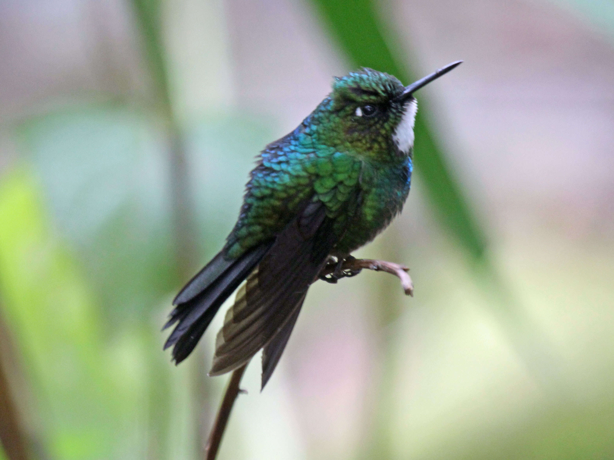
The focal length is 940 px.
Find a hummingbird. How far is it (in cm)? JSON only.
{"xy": [304, 218], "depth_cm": 22.1}
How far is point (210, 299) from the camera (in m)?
0.21
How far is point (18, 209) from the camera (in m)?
0.29
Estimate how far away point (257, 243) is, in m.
0.23
